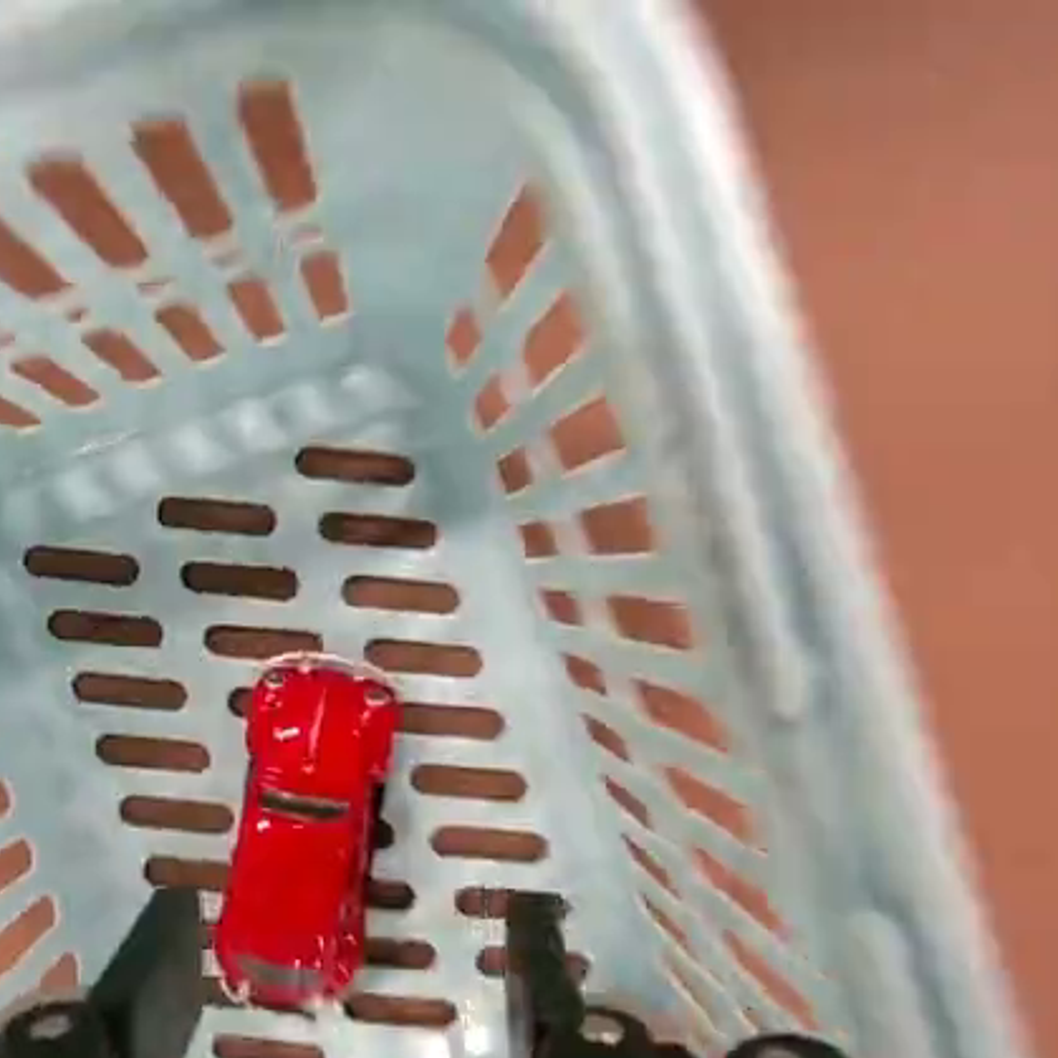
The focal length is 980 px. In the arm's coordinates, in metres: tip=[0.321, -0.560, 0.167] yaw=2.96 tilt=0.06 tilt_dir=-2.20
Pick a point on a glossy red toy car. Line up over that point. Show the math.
Glossy red toy car: at (311, 832)
Where the gripper would land: (376, 761)
Offset right in the picture ~ -0.019 m
Offset up in the picture ~ -0.019 m
Picture right, in the arm's axes = (cos(yaw), sin(yaw)) = (cos(2.96), sin(2.96)) = (-0.984, 0.181)
Picture up, in the arm's axes = (-sin(yaw), cos(yaw)) = (-0.181, -0.984)
Move = offset right * picture right + offset up * picture up = -0.019 * (-0.984, 0.181) + (-0.019) * (-0.181, -0.984) = (0.022, 0.015) m
Goal = tip + move = (0.321, -0.560) + (0.022, 0.015) = (0.343, -0.545) m
Length of the move = sqrt(0.022**2 + 0.015**2) = 0.027 m
Lined up before the move (within 0.02 m)? 0.027 >= 0.02, so no
